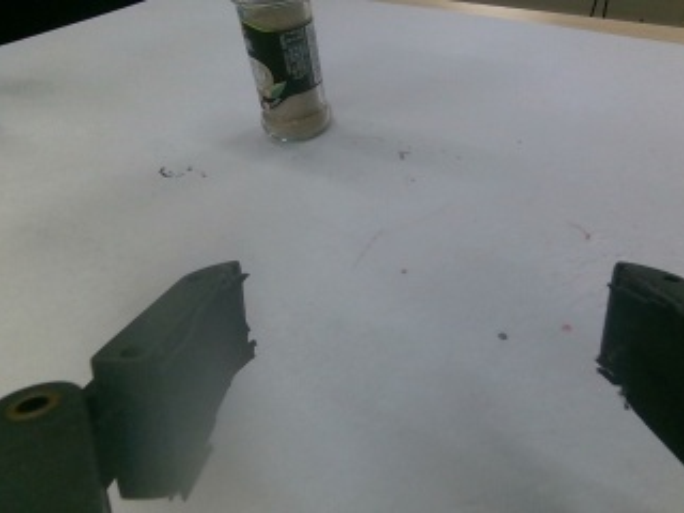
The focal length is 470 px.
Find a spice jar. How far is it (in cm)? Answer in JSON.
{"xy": [289, 84], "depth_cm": 24.5}
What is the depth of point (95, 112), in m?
0.319
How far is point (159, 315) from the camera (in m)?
0.074
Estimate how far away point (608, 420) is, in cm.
13.3
